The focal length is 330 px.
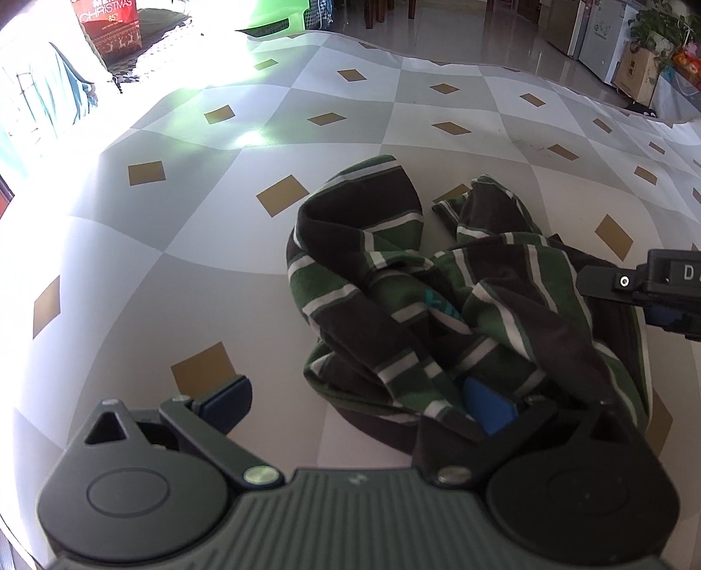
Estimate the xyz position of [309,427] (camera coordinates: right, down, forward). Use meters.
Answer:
(-0.029, 0.075, 0.186)

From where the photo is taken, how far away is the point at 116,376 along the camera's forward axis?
0.578 ft

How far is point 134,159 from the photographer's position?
0.294 metres

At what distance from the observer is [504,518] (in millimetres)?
45

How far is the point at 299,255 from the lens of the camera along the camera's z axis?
17.9cm

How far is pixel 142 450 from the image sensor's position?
60mm

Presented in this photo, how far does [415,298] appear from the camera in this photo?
0.157 metres

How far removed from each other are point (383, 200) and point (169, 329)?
0.182 meters

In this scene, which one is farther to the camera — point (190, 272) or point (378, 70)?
point (378, 70)

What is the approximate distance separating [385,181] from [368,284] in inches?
3.60

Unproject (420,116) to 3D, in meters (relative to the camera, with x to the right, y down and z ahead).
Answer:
(0.090, -0.269, 0.410)

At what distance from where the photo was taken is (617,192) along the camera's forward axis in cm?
29.1

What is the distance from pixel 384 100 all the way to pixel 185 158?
12.61 inches

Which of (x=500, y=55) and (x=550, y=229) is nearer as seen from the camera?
(x=550, y=229)

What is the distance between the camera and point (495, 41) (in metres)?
1.659

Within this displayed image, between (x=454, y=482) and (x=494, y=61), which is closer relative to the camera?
(x=454, y=482)

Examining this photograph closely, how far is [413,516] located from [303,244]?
153 millimetres

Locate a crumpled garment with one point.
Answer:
(416,298)
